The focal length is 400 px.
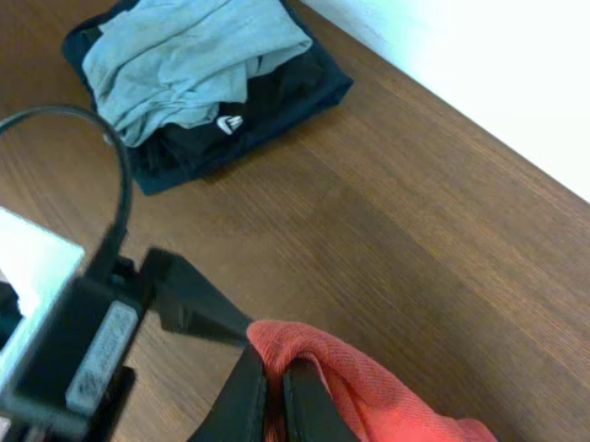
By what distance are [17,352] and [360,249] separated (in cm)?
30.9

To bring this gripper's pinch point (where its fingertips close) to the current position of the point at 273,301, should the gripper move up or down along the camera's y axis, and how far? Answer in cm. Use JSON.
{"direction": "down", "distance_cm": 4.5}

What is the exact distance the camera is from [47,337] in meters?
0.156

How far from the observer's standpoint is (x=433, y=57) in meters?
0.427

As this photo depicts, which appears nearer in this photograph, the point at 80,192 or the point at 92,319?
the point at 92,319

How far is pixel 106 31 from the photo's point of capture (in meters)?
0.435

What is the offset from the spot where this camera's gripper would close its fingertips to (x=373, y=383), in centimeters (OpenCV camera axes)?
(2.5, 0.7, 0.8)

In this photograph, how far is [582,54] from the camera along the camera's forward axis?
31.7 centimetres

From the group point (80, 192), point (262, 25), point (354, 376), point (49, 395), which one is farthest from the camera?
point (80, 192)

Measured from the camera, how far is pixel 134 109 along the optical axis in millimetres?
395

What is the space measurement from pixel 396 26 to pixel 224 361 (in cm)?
39.1

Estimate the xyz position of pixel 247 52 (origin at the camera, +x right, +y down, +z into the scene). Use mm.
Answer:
(-47, -165, 386)

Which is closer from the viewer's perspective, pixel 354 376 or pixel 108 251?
pixel 354 376

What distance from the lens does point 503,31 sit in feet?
1.149

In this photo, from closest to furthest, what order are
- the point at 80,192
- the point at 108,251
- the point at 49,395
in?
the point at 49,395, the point at 108,251, the point at 80,192

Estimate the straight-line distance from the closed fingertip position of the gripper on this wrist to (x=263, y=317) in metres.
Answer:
0.300

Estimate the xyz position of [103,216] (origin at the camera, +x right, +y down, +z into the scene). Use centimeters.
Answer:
(-21.3, -0.5, 43.2)

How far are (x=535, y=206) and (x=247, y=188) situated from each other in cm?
29.4

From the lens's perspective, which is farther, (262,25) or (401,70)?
(401,70)

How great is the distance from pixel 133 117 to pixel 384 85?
11.11 inches

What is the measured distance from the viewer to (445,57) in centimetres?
41.5

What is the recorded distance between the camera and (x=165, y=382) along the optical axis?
371mm

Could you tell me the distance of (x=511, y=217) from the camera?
16.04 inches

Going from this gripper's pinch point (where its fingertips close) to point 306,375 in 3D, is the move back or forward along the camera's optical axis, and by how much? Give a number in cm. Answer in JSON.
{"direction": "back", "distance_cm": 1.9}

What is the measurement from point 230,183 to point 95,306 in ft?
0.918

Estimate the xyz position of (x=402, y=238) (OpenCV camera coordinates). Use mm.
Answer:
(107, 18, 406)

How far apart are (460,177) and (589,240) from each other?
5.15 inches
